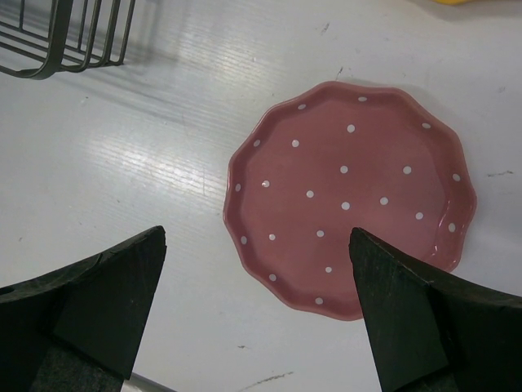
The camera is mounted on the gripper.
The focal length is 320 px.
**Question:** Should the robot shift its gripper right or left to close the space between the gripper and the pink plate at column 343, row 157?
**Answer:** Right.

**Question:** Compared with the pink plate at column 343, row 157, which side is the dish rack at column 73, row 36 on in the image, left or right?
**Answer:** Left.

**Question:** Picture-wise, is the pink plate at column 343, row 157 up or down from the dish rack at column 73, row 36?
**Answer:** Down.

